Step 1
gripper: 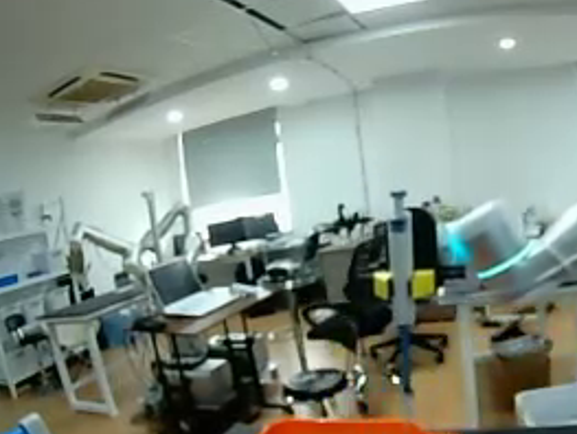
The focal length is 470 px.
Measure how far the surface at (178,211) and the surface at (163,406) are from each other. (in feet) 5.0
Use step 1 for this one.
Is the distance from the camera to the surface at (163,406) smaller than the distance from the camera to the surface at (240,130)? yes
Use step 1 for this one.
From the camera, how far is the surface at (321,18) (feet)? 11.4
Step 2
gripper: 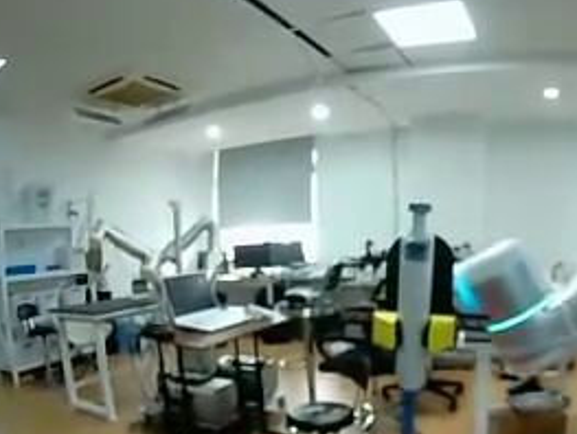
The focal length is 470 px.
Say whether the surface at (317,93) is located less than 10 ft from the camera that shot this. no
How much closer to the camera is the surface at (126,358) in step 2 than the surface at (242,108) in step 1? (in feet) 3.9
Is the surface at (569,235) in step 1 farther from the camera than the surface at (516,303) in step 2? yes
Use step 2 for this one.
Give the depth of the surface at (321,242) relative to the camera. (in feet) 19.2
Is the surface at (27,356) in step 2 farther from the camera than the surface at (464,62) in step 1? no
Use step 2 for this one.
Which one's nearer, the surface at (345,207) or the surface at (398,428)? surface at (398,428)
